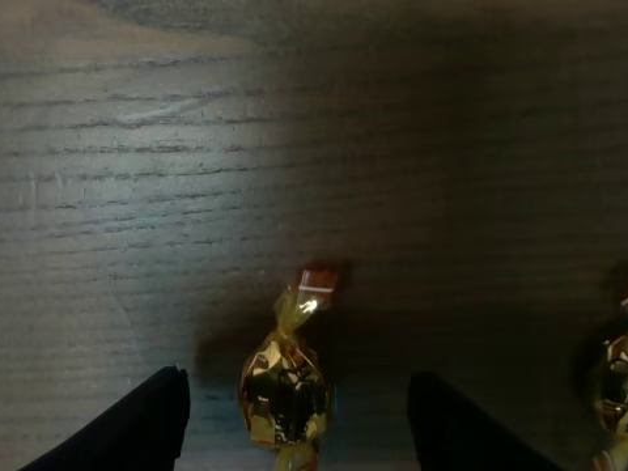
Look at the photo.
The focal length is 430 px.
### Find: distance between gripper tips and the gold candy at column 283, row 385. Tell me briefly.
Right now, the gold candy at column 283, row 385 is 1.5 cm from the gripper tips.

